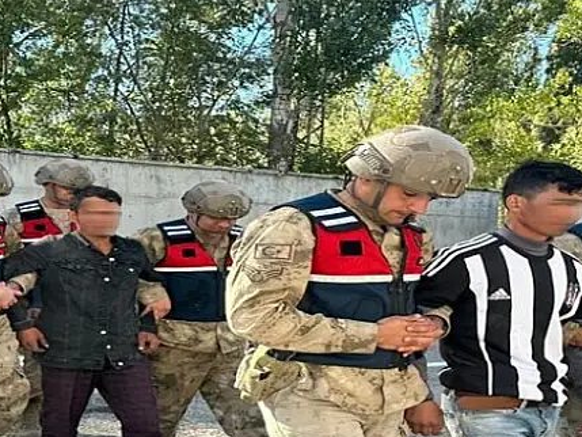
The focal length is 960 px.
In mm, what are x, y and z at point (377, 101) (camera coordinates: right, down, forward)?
(3200, -4342, 36742)

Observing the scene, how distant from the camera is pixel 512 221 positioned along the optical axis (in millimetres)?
3215

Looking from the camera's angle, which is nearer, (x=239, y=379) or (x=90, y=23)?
(x=239, y=379)

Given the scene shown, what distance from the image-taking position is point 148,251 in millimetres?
4885

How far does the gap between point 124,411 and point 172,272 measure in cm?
79

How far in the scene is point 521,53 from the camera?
2966cm

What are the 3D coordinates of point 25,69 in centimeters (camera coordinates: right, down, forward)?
(-516, -287, 1868)

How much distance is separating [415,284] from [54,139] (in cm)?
1797

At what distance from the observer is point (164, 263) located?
191 inches

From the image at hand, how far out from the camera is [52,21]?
60.2 feet

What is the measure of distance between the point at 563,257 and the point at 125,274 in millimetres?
2080

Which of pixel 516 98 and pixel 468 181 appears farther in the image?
pixel 516 98

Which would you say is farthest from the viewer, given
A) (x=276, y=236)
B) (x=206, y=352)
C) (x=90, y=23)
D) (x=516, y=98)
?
(x=516, y=98)

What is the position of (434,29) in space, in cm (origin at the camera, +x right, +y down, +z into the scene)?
(355, -468, 2473)

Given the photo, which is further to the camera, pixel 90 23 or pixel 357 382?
pixel 90 23

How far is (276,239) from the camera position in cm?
276

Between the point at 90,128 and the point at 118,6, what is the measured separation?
8.47 feet

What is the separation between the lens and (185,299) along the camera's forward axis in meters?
4.82

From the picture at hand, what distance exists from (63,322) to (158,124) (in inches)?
634

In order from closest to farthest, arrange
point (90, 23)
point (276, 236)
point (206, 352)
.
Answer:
1. point (276, 236)
2. point (206, 352)
3. point (90, 23)

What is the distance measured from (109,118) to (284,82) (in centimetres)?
370

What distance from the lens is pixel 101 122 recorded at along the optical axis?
65.4ft

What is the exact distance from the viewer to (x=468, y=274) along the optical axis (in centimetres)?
311
